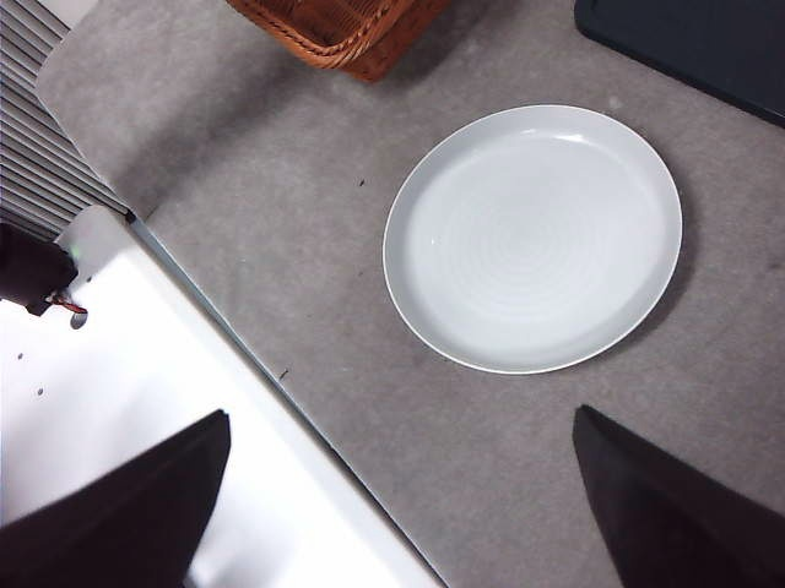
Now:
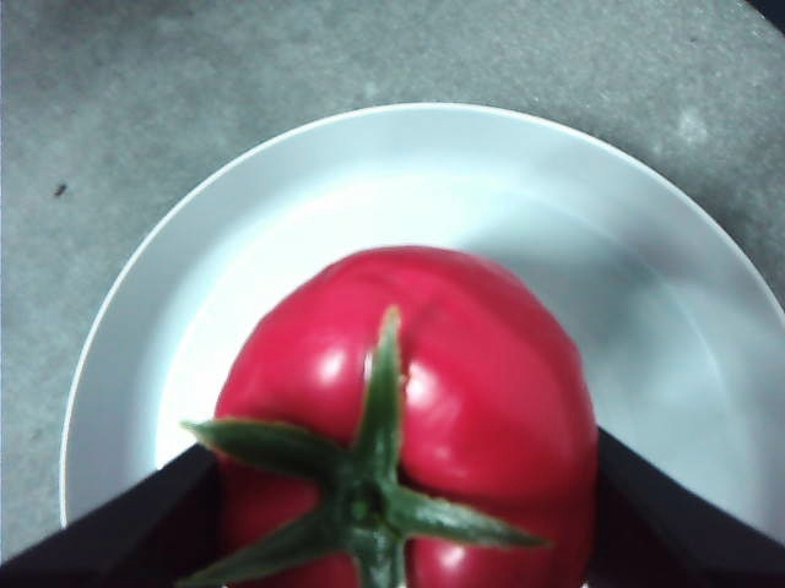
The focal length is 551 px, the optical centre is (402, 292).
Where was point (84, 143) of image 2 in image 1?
[370, 164]
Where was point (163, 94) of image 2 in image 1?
[402, 139]
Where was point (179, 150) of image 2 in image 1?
[410, 157]
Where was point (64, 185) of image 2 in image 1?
[363, 180]
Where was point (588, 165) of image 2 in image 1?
[572, 117]
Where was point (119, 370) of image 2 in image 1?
[399, 229]
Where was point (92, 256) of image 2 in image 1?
[378, 203]
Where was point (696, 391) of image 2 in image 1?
[630, 186]
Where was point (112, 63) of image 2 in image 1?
[379, 133]
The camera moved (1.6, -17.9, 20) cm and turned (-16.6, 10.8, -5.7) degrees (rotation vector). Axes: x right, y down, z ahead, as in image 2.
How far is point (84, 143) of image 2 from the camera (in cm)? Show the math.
Match in image 1: (370, 164)
Lens distortion: small
Corrected for the turn = (370, 164) rotated by (16.6, -10.8, 5.7) degrees = (276, -38)
Parallax in x = 276 - 84 = 192 px
Pixels from centre = 276 - 402 = -126 px
Depth = (focal length * move right - pixels from centre * move ahead) / parallax = (551 * 1.6 - (-126) * 20) / 192 = (881.6 - (-2520)) / 192 = 3401.6 / 192 = 17.7 cm
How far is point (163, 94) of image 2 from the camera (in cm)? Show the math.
Match in image 1: (402, 139)
Lens distortion: small
Corrected for the turn = (402, 139) rotated by (16.6, -10.8, 5.7) degrees = (316, -63)
Parallax in y = -63 - 94 = -157 px
Pixels from centre = -63 - 292 = -355 px
Depth = (focal length * move down - pixels from centre * move ahead) / parallax = (551 * (-17.9) - (-355) * 20) / (-157) = (-9862.9 - (-7100)) / (-157) = -2762.9 / (-157) = 17.6 cm
